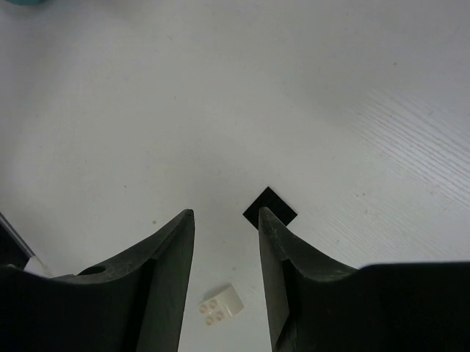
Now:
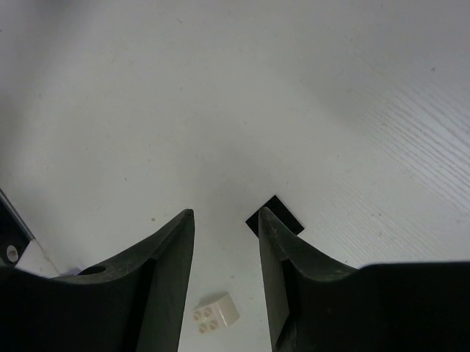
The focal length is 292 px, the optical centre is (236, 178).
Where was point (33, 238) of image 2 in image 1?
[32, 255]
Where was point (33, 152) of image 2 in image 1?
[31, 170]
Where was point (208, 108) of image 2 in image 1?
[201, 113]
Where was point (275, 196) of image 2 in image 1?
[268, 188]
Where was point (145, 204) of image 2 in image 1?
[145, 208]
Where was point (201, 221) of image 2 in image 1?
[201, 219]
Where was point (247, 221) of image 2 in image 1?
[244, 214]
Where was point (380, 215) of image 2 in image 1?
[363, 195]
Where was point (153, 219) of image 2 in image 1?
[154, 222]
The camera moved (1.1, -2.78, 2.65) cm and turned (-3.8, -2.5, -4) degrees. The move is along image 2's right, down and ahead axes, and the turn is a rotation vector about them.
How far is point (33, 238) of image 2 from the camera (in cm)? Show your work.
Same point in image 1: (32, 255)
Lens distortion: small
Corrected for the turn = (32, 255) rotated by (3.8, 2.5, 4) degrees = (49, 219)
Shift in y = 219 - 238 = -19 px
Pixels from centre = 219 - 178 = 41 px
Depth = (focal length * move down - pixels from centre * move ahead) / shift = (292 * (-2.78) - 41 * 2.65) / (-19) = (-811.76 - 108.65) / (-19) = -920.41 / (-19) = 48.4 cm
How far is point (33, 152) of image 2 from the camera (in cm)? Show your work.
Same point in image 1: (31, 170)
Lens distortion: small
Corrected for the turn = (31, 170) rotated by (3.8, 2.5, 4) degrees = (50, 138)
Shift in x = 50 - 33 = 17 px
Pixels from centre = 50 - 236 = -186 px
Depth = (focal length * move right - pixels from centre * move ahead) / shift = (292 * 1.1 - (-186) * 2.65) / 17 = (321.2 - (-492.9)) / 17 = 814.1 / 17 = 47.9 cm
